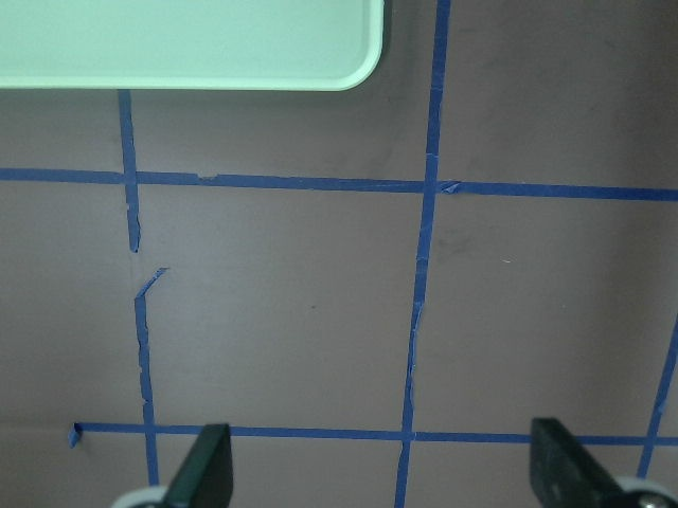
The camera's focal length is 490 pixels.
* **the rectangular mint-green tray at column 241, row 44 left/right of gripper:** left
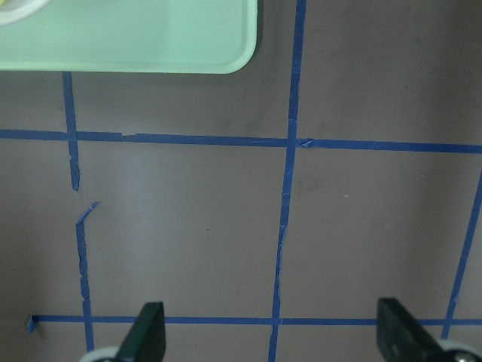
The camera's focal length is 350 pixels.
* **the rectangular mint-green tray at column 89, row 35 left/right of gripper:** left
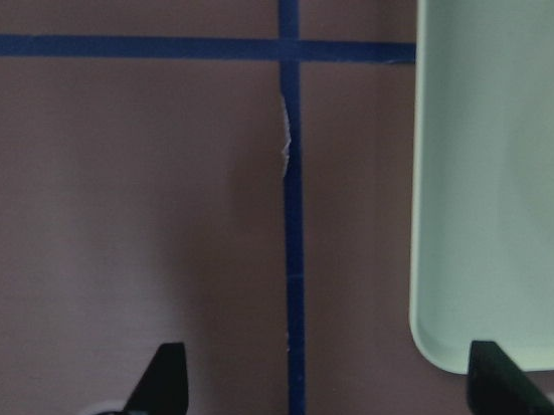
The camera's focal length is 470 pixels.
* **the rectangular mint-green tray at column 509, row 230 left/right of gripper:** right
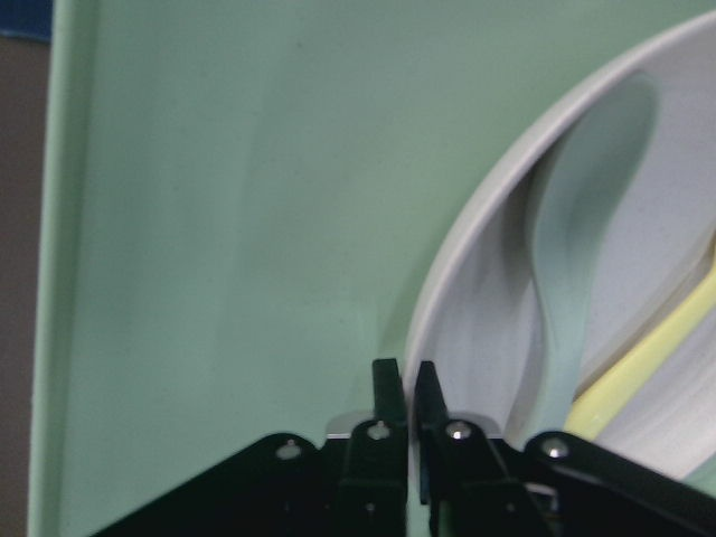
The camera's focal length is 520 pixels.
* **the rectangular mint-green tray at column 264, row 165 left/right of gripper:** left
